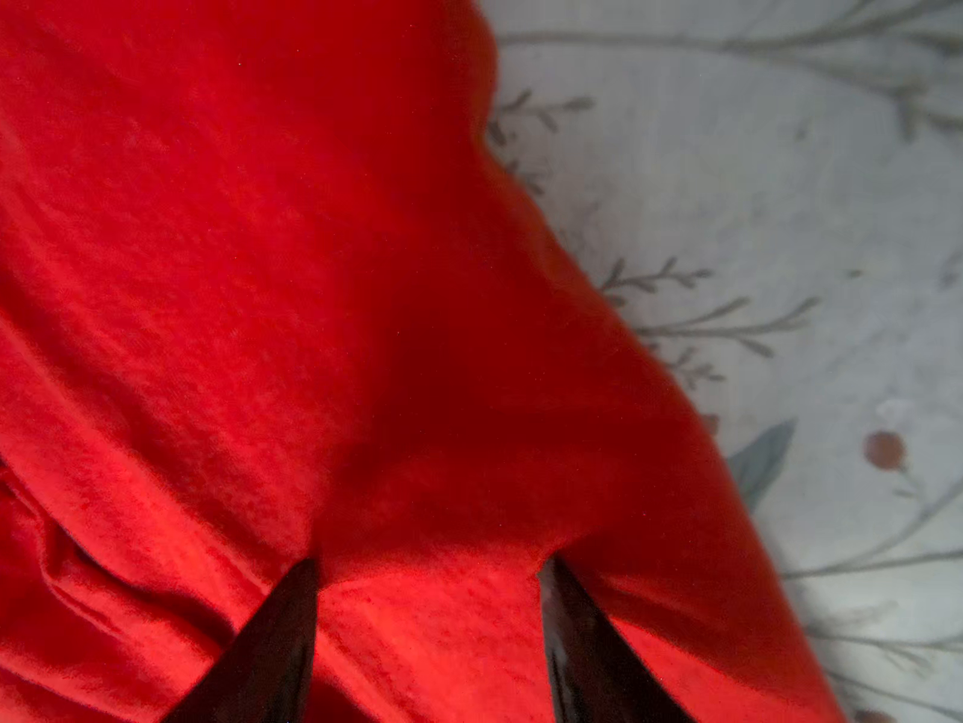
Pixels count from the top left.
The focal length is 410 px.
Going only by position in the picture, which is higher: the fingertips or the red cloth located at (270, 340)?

The red cloth located at (270, 340)

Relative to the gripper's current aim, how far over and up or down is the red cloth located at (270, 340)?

Left 0.030 m / up 0.054 m

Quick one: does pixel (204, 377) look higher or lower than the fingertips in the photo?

Higher

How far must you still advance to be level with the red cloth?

0.010 m

